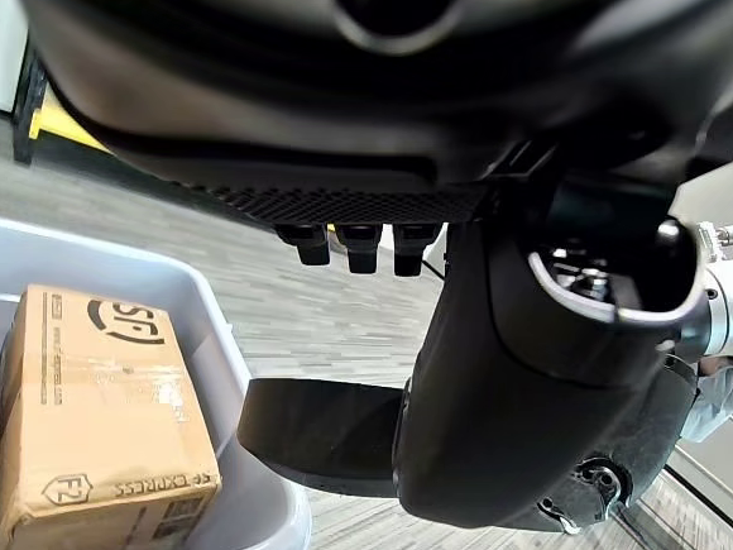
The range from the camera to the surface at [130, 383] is 37.4 cm.
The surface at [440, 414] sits 7.9 cm from the camera.
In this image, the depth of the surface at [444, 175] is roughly 6.1 cm.
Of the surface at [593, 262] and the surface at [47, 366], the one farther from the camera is the surface at [47, 366].
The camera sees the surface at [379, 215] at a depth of 7.9 cm.
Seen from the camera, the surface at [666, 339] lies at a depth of 6.1 cm.
